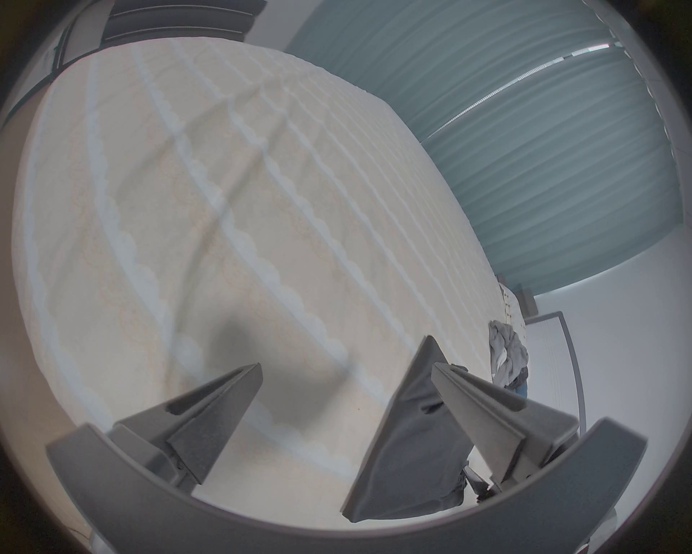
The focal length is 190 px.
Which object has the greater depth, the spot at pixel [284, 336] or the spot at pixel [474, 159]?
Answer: My answer is the spot at pixel [474, 159].
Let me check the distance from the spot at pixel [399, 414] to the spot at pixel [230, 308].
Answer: I'd say 0.182 meters.
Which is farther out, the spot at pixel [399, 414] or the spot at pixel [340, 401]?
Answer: It's the spot at pixel [399, 414].
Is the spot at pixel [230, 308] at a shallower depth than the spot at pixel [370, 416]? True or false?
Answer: true
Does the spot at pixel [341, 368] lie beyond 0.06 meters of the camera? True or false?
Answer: true
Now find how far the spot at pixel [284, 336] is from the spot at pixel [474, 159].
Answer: Estimated: 1.587 meters.
